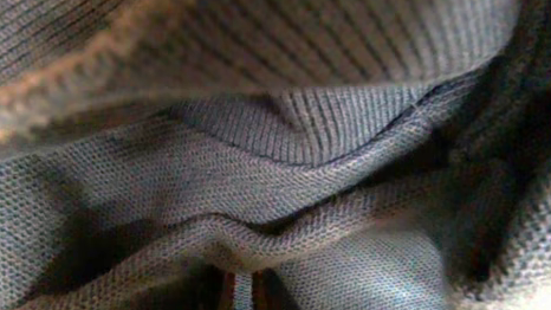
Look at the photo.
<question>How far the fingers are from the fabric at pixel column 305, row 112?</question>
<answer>It measures 4.8 centimetres.</answer>
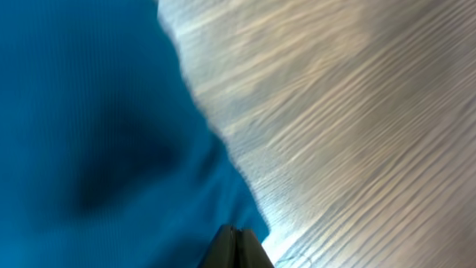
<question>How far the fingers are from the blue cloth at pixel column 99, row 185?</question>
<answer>It measures 11.1 centimetres.</answer>
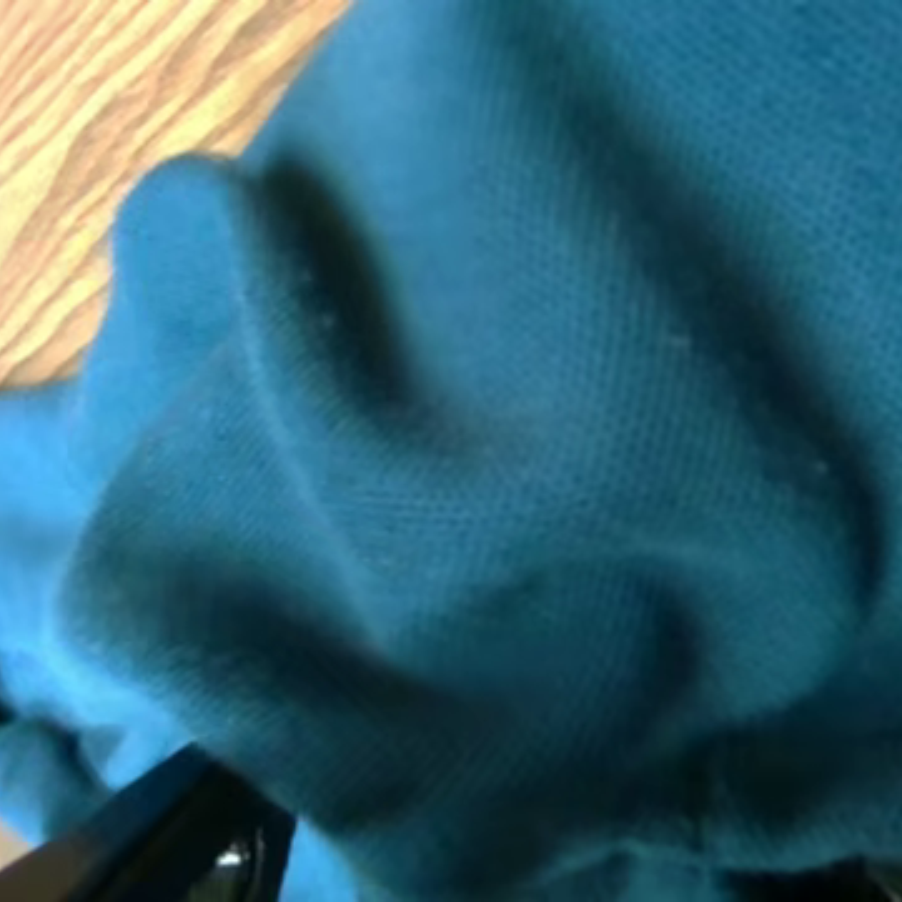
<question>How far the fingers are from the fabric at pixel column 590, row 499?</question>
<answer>It measures 3.5 centimetres.</answer>
